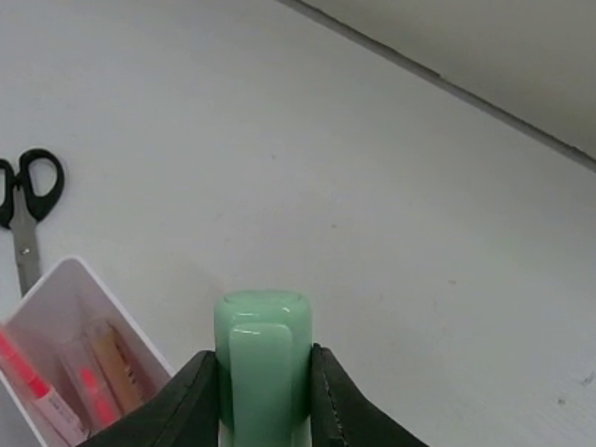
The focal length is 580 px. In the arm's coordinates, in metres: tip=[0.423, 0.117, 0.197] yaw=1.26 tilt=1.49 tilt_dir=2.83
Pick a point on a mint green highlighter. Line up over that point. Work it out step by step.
Mint green highlighter: at (262, 327)
Where the gripper would land: (266, 363)
Offset right in the image ~ 0.000 m
Offset up in the image ~ -0.001 m
Image right, in the arm's axes = (cos(yaw), sin(yaw)) = (cos(1.26), sin(1.26)) = (0.306, 0.952)
Image up, in the arm's axes = (-sin(yaw), cos(yaw)) = (-0.952, 0.306)
Move = offset right * image right + offset up * image up = 0.000 * (0.306, 0.952) + (-0.001) * (-0.952, 0.306) = (0.001, 0.000) m
Target = tip + move = (0.423, 0.117) + (0.001, 0.000) = (0.424, 0.117) m
Distance to move = sqrt(0.001**2 + 0.000**2) = 0.001 m
Lined up already (within 0.02 m)? 0.001 < 0.02, so yes
